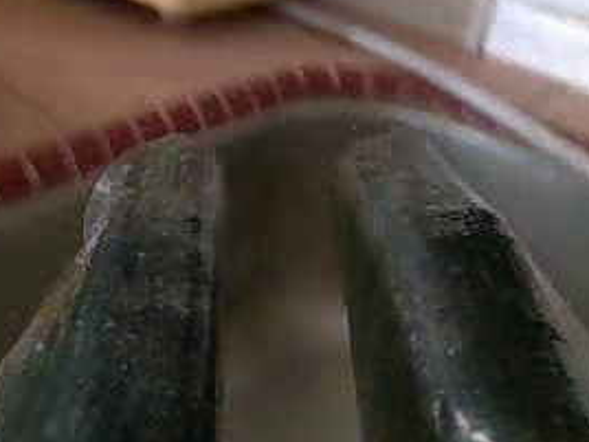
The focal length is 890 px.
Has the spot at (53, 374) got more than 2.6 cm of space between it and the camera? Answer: Yes.
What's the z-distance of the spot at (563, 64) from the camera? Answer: 51.2 cm.
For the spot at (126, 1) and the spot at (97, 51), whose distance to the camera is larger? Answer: The spot at (126, 1).
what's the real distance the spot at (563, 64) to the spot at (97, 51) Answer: 26.4 cm.
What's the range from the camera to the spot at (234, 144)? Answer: 44.2 cm.
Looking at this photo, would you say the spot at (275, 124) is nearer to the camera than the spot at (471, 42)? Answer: Yes.
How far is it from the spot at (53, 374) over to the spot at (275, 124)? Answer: 40.3 cm.
